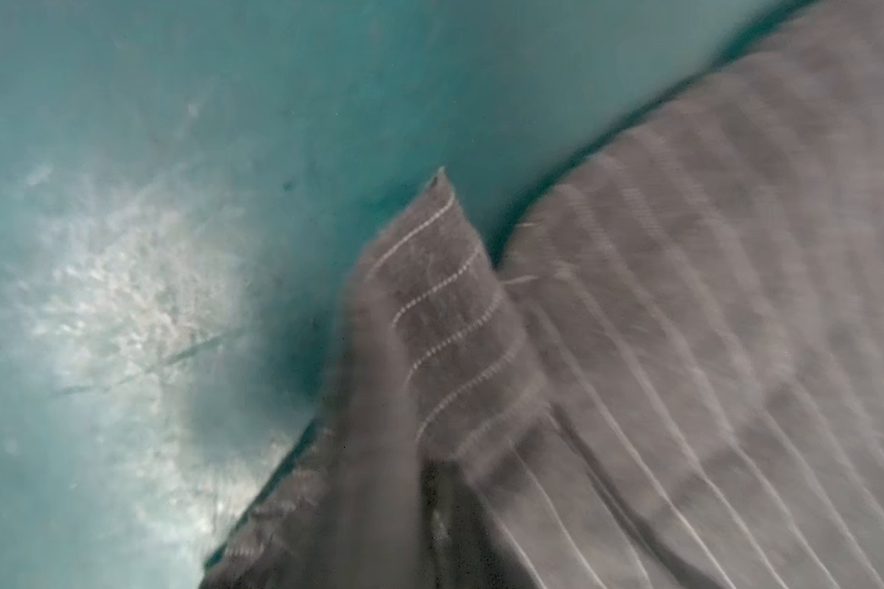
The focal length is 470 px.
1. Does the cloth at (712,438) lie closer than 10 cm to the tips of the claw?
Yes.
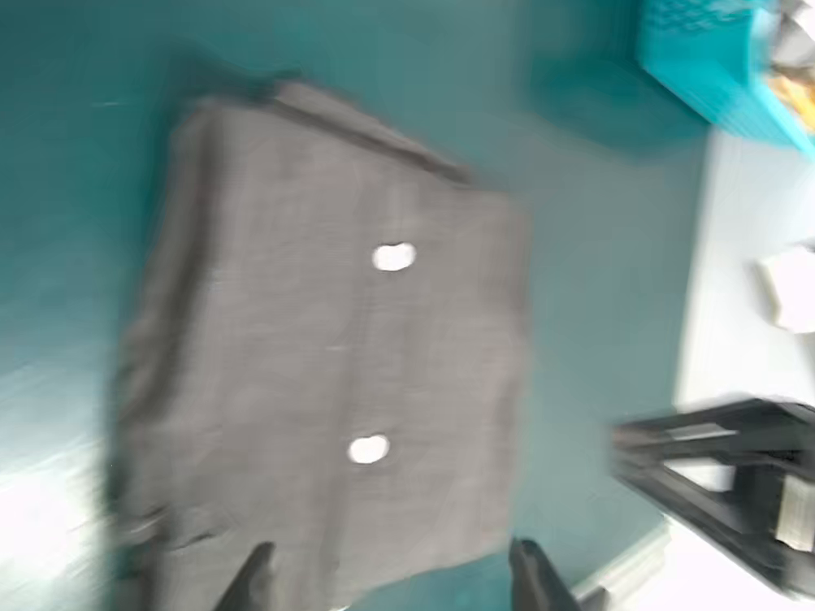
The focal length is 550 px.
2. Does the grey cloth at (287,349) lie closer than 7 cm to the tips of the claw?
No.
